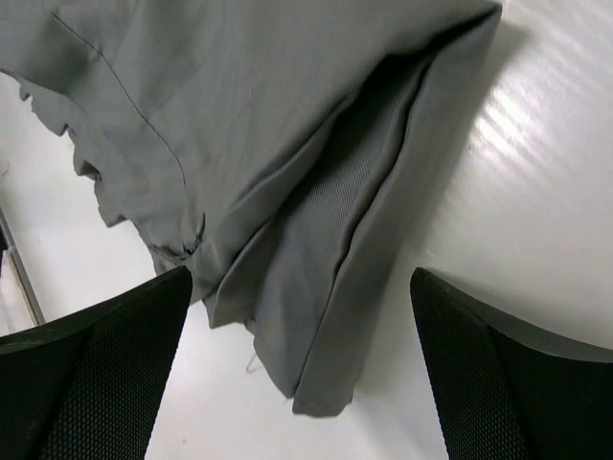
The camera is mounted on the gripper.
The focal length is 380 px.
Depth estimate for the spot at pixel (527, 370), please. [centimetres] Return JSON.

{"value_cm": 6.7}

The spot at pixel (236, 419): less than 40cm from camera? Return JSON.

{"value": true}

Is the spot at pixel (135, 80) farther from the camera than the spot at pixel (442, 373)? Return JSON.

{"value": true}

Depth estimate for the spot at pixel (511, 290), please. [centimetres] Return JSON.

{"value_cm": 12.7}

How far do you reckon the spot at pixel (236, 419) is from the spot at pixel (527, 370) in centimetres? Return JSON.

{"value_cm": 21.2}

